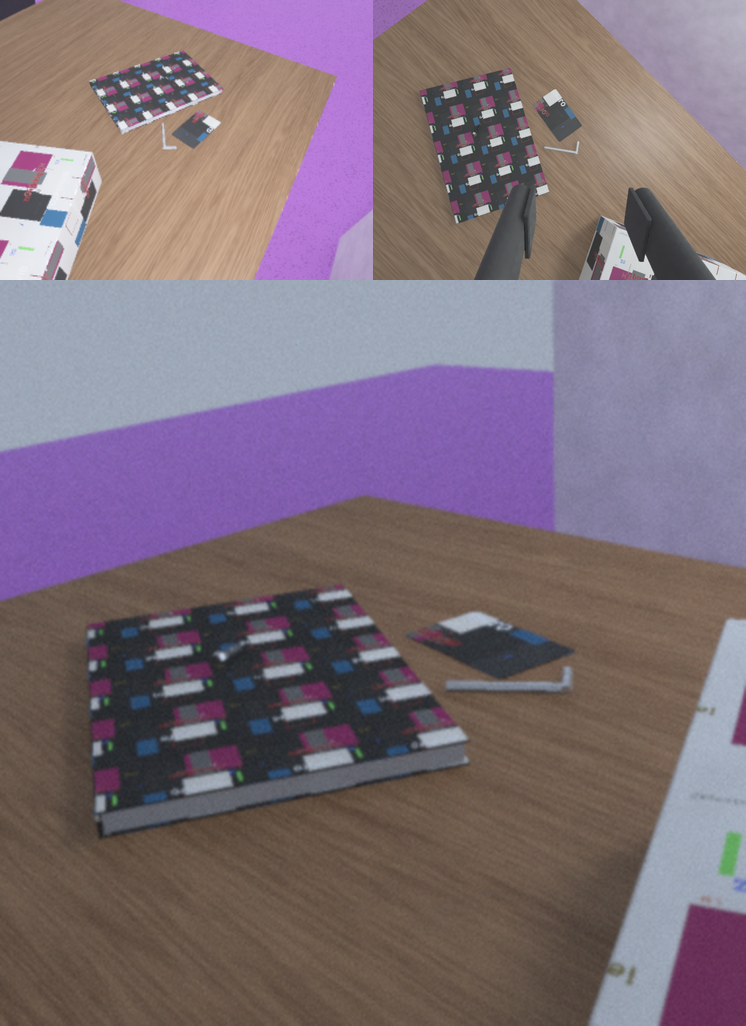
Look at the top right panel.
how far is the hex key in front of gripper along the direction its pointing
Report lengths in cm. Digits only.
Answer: 29.2
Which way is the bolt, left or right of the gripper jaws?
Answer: left
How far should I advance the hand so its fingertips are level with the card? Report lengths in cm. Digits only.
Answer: 32.1
